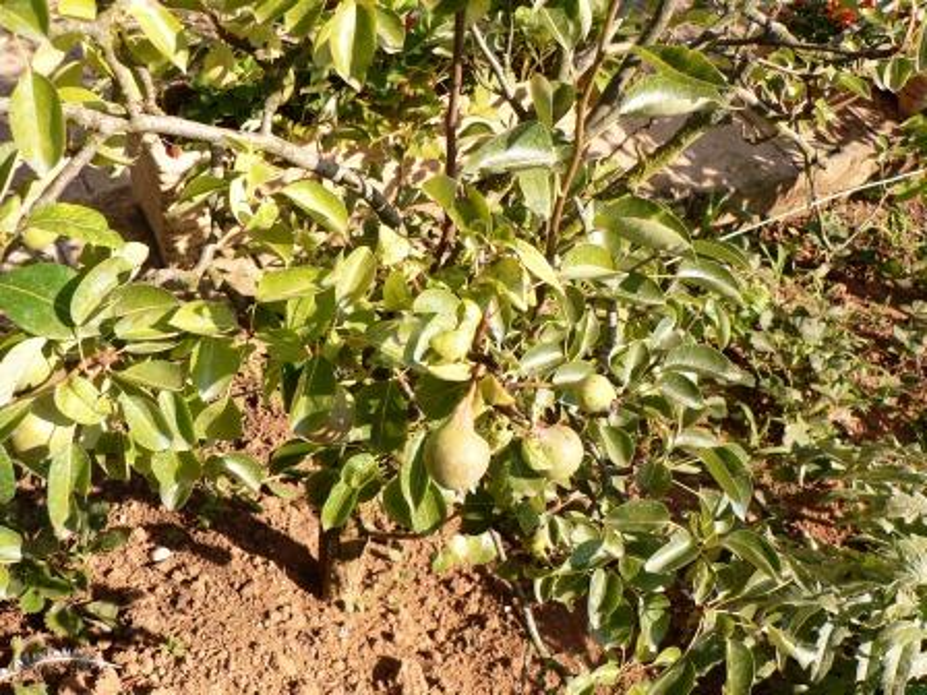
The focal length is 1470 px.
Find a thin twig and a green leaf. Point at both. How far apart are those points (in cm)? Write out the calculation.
Thin twig: pixel (452, 133), depth ≈ 127.1 cm
Green leaf: pixel (38, 123), depth ≈ 99.1 cm
Difference across the image ≈ 27.9 cm
Depth difference = 127.1 − 99.1 = 28.0 cm
Straight-line distance = √(difference across the image² + depth difference²) = √(27.9² + 28.0²) = 39.5 cm
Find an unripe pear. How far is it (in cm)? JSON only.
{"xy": [458, 451], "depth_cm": 103.4}
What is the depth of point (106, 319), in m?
1.096
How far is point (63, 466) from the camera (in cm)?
112.2
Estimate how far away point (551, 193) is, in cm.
115.5
